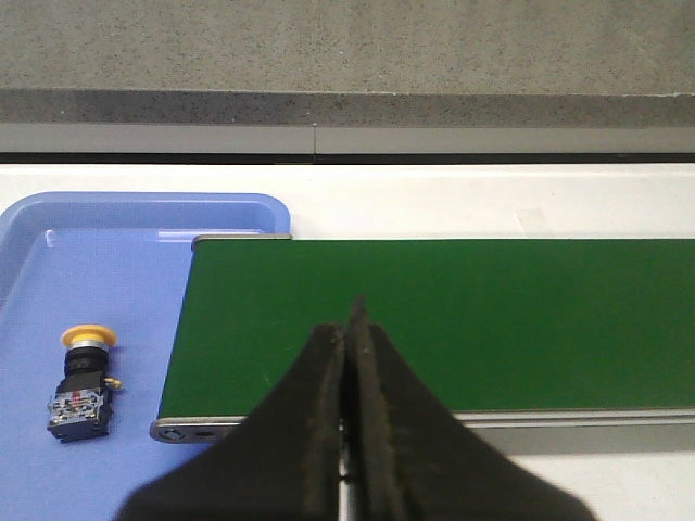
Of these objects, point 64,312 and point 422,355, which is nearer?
point 422,355

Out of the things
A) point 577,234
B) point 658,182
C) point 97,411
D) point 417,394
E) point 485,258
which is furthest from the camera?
point 658,182

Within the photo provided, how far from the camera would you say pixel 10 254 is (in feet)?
1.532

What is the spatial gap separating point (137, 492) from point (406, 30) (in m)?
0.631

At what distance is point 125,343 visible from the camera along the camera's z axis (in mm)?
431

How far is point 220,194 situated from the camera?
51.5 centimetres

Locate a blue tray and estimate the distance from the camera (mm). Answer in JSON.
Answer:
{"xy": [65, 261], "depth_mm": 483}

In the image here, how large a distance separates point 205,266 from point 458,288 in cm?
19.4

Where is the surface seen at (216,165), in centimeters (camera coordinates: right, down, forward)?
(-14.7, -7.9, 59.4)

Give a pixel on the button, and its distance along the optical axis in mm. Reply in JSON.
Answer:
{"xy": [84, 380], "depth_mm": 376}

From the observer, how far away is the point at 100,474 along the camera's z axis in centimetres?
36.4

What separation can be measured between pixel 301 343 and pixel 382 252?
0.339 feet

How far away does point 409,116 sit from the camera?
561 millimetres

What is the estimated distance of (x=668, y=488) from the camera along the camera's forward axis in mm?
377

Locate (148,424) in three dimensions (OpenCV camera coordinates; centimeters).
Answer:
(-14.5, 13.7, 38.9)

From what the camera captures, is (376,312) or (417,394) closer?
(417,394)

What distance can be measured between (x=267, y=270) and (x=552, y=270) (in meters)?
0.222

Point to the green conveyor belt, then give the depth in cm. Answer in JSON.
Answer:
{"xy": [456, 320], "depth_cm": 38.5}

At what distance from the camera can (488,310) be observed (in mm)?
392

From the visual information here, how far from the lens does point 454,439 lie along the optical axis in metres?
0.072
